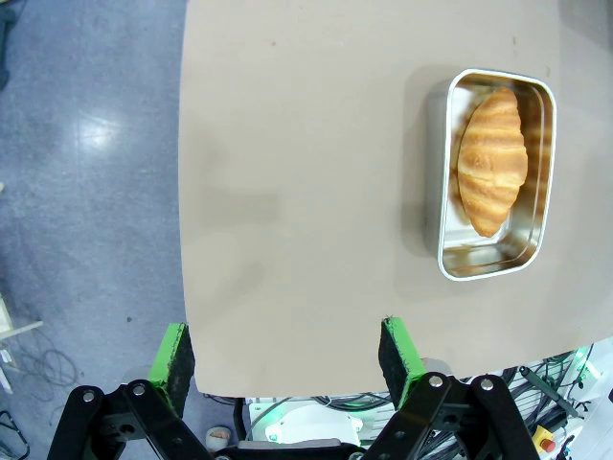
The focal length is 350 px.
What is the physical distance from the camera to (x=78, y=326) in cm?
131.3

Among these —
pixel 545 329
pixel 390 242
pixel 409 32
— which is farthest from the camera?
pixel 545 329

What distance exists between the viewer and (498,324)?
15.78 inches

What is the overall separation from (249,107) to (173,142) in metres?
0.923

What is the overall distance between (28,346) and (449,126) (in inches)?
77.71

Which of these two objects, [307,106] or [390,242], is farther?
[390,242]

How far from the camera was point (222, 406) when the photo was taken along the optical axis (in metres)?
1.471

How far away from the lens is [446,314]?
0.383 m

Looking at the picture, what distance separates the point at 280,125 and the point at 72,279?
4.428 feet

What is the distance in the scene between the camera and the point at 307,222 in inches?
12.80

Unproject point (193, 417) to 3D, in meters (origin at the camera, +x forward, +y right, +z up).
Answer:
(1.485, -0.511, -0.874)

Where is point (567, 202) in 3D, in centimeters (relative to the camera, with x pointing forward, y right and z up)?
(34.7, 34.1, 4.4)

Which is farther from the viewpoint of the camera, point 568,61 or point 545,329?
point 545,329

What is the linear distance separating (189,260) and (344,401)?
1.458 ft

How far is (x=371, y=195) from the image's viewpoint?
1.052 feet

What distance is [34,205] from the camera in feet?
3.624

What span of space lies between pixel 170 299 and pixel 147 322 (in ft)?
0.550

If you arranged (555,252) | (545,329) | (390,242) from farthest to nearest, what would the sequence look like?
(545,329) → (555,252) → (390,242)

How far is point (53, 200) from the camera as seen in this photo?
1.111m

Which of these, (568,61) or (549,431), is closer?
(568,61)

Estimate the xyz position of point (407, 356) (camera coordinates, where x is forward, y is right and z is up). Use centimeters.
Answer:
(10.9, 3.7, -4.0)

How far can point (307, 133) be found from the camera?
0.968 feet

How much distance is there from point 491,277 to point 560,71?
26.4 centimetres
